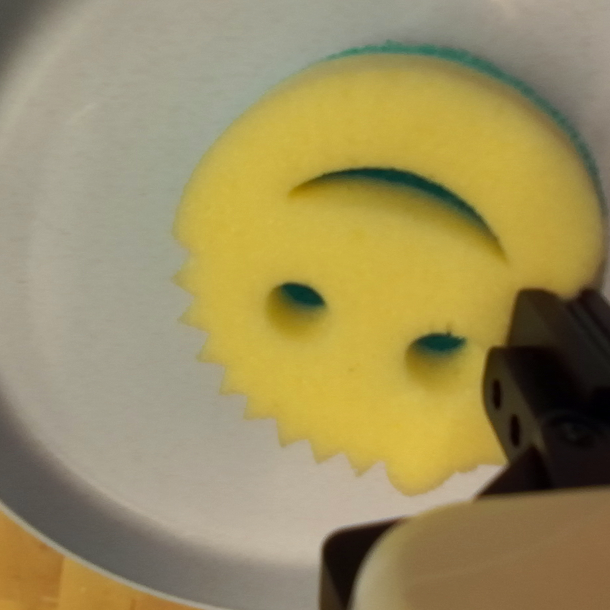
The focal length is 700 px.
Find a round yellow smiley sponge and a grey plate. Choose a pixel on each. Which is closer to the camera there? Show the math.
Round yellow smiley sponge: pixel (390, 202), depth: about 14.9 cm
Grey plate: pixel (67, 98), depth: about 18.2 cm
Comparison: 14.9 < 18.2
Closer to the camera: round yellow smiley sponge
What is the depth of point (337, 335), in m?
0.167
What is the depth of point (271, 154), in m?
0.149
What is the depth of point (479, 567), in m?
0.071
